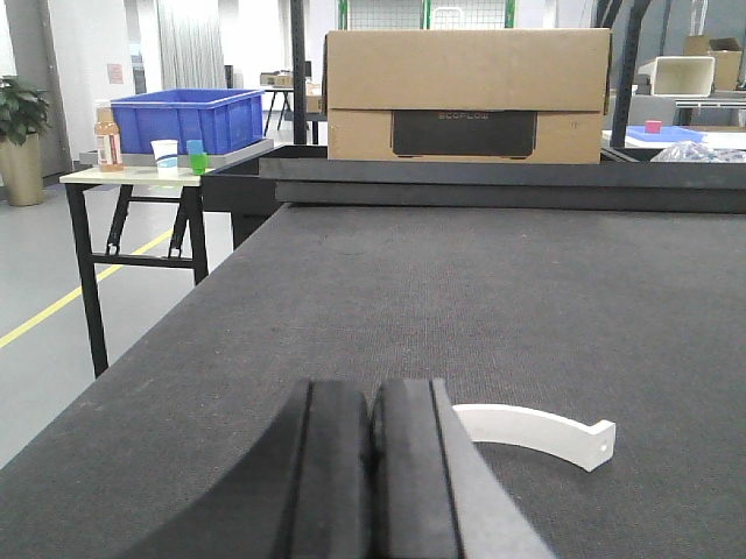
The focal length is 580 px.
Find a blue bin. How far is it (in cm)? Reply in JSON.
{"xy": [187, 120], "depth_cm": 158.9}
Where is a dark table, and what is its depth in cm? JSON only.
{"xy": [466, 292], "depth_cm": 62.1}
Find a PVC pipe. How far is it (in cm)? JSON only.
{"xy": [536, 429], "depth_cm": 36.3}
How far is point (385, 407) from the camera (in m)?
0.10
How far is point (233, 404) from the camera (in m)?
0.42
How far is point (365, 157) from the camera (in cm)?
104.3
